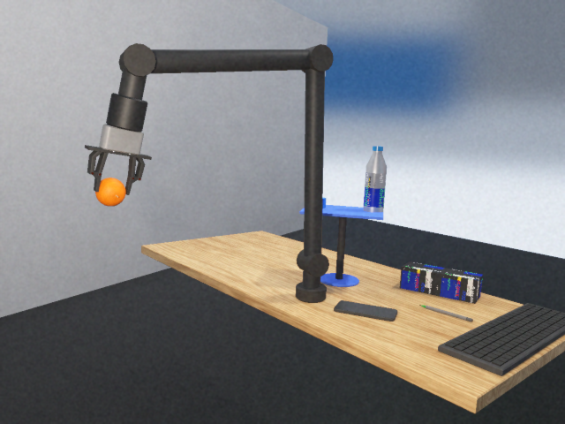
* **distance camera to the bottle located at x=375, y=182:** 1.3 m
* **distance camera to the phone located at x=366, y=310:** 1.2 m
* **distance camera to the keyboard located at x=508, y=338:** 1.0 m
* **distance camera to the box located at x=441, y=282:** 1.3 m
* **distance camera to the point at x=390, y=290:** 1.3 m
